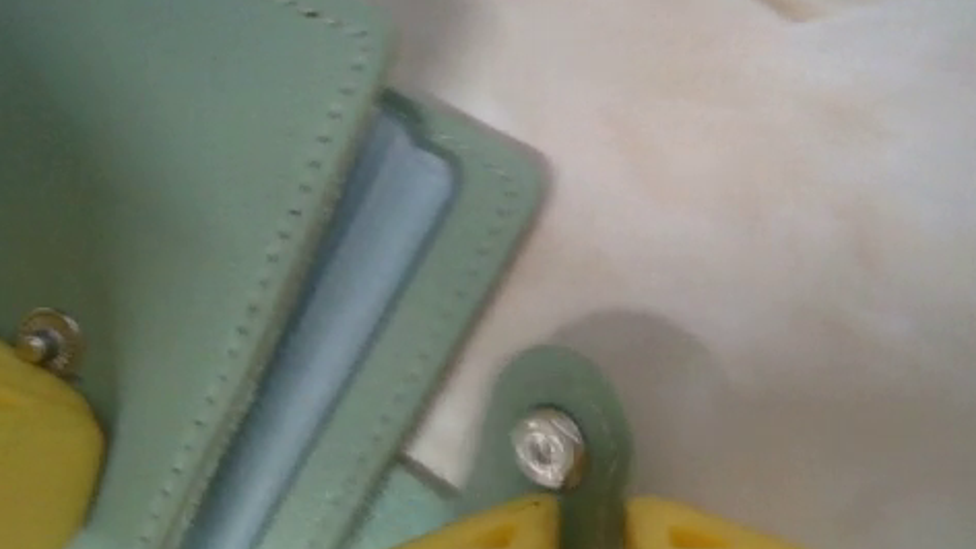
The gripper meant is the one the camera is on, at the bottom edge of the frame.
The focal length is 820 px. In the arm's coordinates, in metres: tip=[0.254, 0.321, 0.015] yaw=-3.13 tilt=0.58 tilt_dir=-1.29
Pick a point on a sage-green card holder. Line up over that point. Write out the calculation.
Sage-green card holder: pixel (180, 159)
Going straight down, the gripper lands at: (603, 523)
Offset right in the image: about -0.048 m
Offset up in the image: about 0.043 m
Image right, in the arm's axes = (cos(yaw), sin(yaw)) = (cos(-3.13), sin(-3.13)) = (-1.000, -0.012)
Image up, in the arm's axes = (-sin(yaw), cos(yaw)) = (0.012, -1.000)
Move = offset right * image right + offset up * image up = -0.048 * (-1.000, -0.012) + 0.043 * (0.012, -1.000) = (0.049, -0.042) m
New position = tip + move = (0.254, 0.321) + (0.049, -0.042) = (0.303, 0.279) m
Distance to move = sqrt(0.049^2 + (-0.042)^2) = 0.065 m
Lined up to begin with (within 0.02 m)? 0.065 >= 0.02, so no
